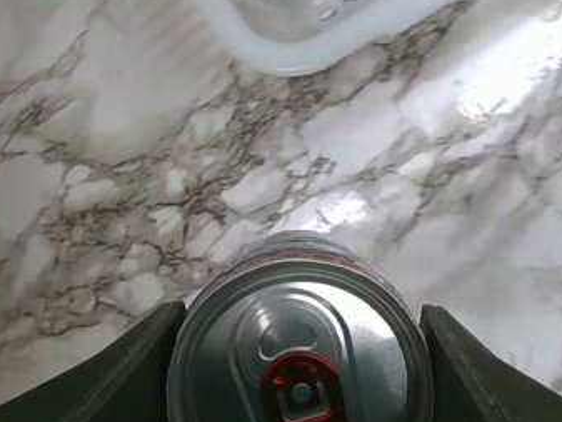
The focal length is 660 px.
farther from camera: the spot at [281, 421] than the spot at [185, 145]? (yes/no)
No.
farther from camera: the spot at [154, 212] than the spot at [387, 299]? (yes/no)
Yes.
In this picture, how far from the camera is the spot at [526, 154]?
36.2 cm.
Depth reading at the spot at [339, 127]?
38.1 cm.
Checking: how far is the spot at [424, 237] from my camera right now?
37.2 cm.
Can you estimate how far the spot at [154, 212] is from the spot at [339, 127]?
12.2 cm.
